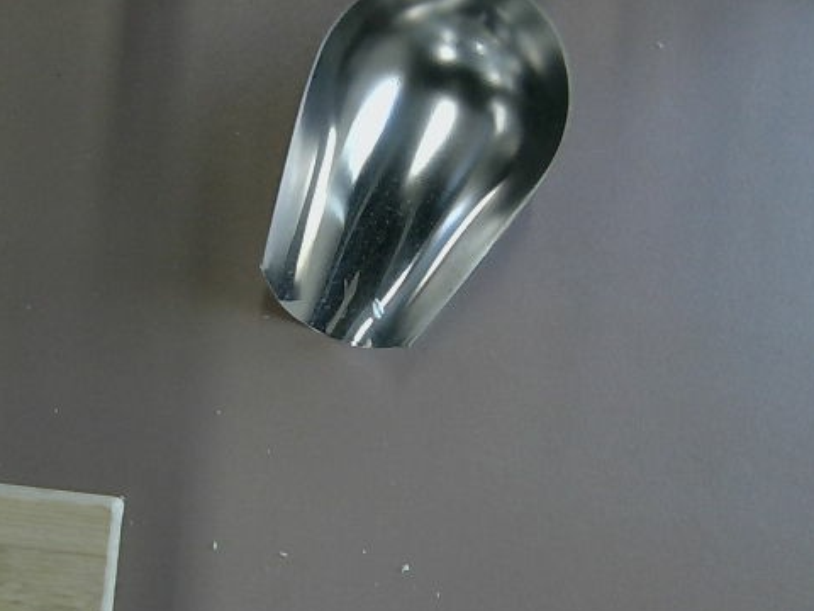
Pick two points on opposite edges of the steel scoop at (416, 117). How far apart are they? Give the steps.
True size ≈ 9.5 cm
Edge pixels: (310, 82), (548, 161)
Apparent size = √((548 − 310)² + (161 − 82)²) = 251 px
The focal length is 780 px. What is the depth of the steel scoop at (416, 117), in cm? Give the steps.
Depth = focal length × true size / apparent size = 780 × 9.5 / 251 = 29.5 cm
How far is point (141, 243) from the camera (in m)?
0.328
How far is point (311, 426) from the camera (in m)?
0.330
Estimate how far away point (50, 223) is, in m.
0.327
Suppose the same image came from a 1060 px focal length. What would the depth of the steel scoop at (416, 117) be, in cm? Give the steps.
Depth = focal length × true size / apparent size = 1060 × 9.5 / 251 = 40.1 cm
